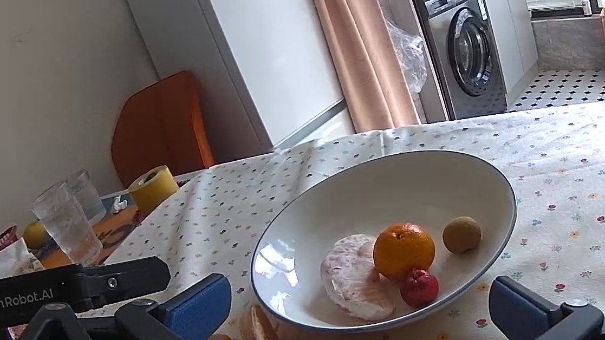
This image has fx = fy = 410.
Query: Imagine arms parked at each side of the frame. Which arm, right or left, would need to stretch less to reach the yellow tape roll?
Result: left
Query: If someone looked at this image through the back of the sheet, on which side of the yellow tape roll would they see the brown round fruit at 461,235, left or right?
Result: left
Query: If the yellow tape roll and the brown round fruit at 461,235 swapped places, would the yellow tape roll end up closer to the camera than it is now?
Result: yes
Query: Swinging the camera to the right, is the brown round fruit at 461,235 lost from view earlier or later than the middle of the current shot?
Result: later
Query: With one ping from a sonar on the camera, would it pick up the echo off the yellow tape roll after the one off the brown round fruit at 461,235?
Result: yes
